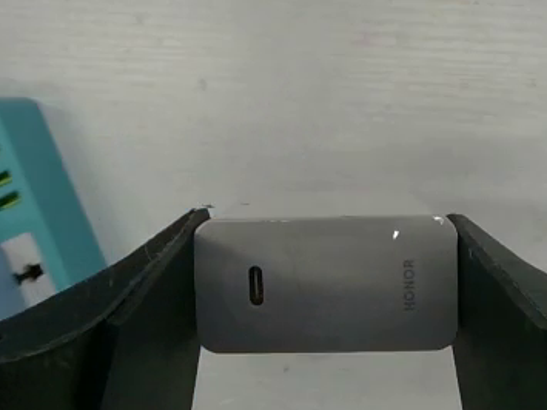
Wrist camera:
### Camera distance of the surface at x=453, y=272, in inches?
Roughly 4.9 inches.

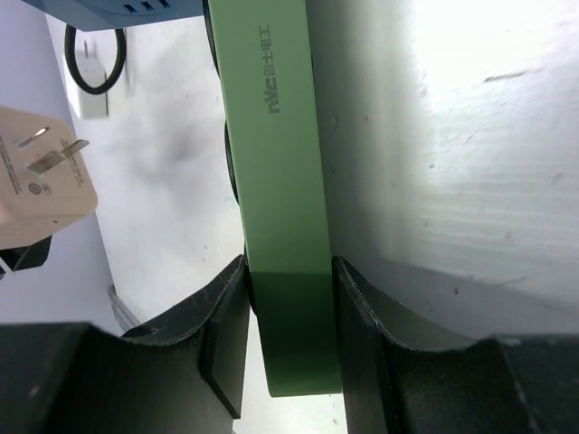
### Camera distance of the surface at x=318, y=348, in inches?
Roughly 5.1 inches.

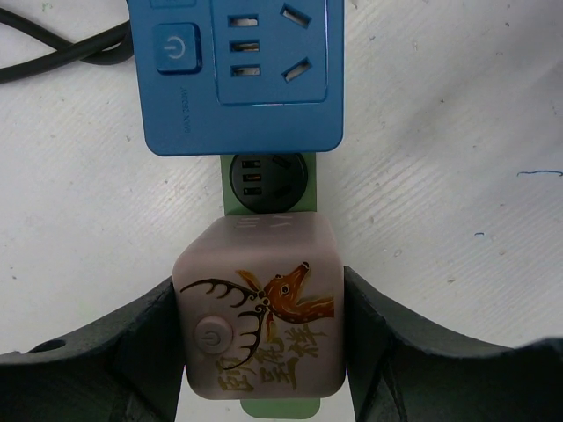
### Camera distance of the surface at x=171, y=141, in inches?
Roughly 4.0 inches.

